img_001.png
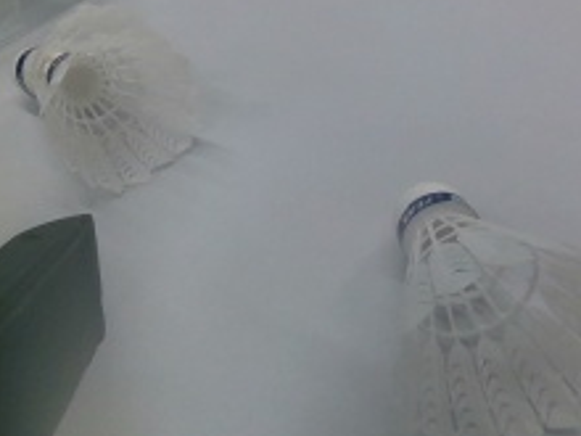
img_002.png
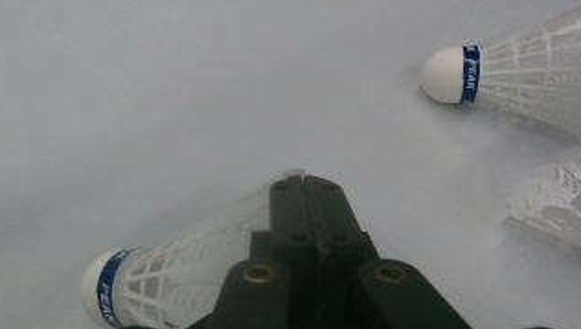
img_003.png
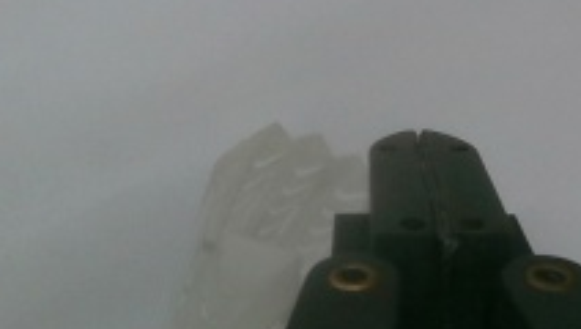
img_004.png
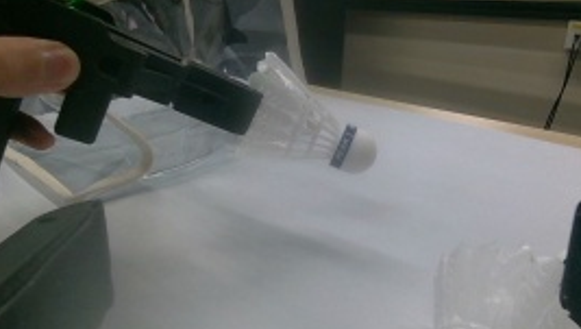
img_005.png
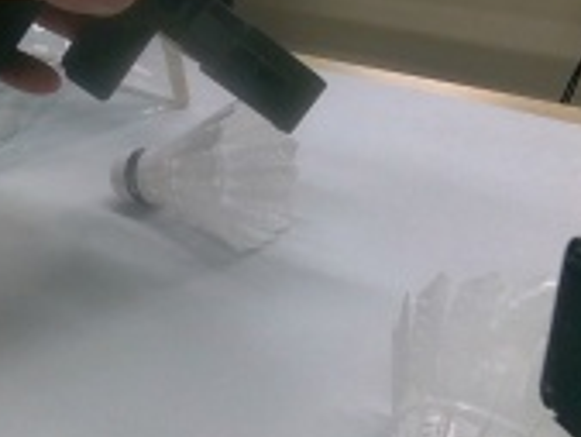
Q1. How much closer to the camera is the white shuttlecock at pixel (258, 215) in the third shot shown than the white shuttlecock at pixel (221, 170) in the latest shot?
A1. 159 mm

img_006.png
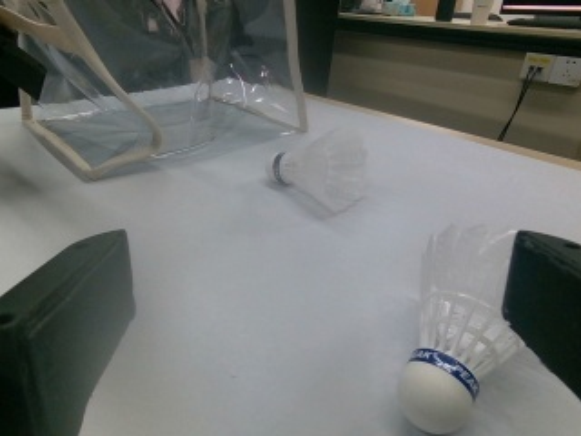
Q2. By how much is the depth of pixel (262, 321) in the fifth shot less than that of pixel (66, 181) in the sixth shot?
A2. 58 mm

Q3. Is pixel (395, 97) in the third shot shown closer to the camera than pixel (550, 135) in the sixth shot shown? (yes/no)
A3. yes

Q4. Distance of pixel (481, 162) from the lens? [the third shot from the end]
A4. 397 mm

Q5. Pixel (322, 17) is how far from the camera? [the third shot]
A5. 190 mm

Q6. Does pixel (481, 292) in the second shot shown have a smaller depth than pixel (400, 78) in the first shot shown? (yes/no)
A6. yes

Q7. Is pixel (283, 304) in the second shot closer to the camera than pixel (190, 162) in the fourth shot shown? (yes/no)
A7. yes

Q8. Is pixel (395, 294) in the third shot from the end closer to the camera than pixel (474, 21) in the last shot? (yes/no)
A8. yes

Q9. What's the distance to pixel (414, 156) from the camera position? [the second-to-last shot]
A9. 409 mm

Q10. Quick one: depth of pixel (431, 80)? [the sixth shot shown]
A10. 1470 mm

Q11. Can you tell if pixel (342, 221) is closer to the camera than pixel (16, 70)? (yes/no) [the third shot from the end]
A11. no

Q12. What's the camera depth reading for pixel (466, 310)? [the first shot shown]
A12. 173 mm

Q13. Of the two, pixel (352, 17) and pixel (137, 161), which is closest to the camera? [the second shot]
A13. pixel (137, 161)

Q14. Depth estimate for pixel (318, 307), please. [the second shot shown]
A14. 78 mm

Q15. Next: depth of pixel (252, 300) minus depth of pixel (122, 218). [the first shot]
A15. -34 mm

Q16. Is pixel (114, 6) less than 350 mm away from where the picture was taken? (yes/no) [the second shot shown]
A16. yes

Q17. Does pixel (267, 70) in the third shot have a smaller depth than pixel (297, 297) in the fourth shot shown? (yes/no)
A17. yes

